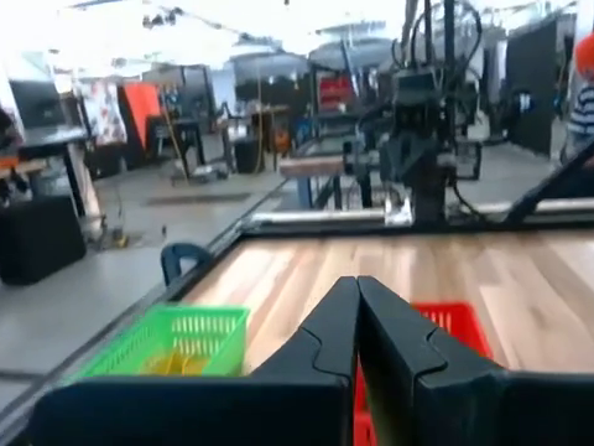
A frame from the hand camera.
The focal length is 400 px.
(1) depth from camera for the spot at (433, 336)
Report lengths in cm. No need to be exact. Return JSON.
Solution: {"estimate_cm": 7}
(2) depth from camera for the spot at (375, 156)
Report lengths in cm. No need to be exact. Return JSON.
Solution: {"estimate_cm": 54}
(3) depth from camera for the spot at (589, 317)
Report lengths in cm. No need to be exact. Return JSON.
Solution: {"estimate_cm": 41}
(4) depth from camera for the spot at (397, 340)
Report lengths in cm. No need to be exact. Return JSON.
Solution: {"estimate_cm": 7}
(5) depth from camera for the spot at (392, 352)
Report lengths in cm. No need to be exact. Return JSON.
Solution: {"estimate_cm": 7}
